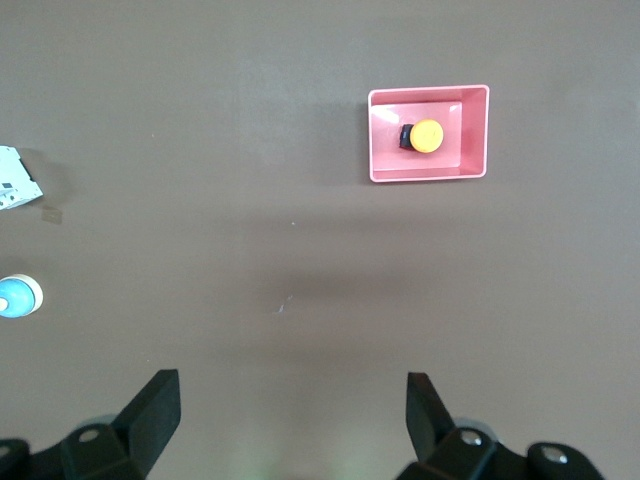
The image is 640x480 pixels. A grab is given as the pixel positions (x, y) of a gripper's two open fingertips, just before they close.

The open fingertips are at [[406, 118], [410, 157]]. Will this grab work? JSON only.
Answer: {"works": true}

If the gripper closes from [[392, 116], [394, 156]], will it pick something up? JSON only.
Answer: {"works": false, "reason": "slips"}

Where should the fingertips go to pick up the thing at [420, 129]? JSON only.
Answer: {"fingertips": [[418, 111], [423, 159]]}

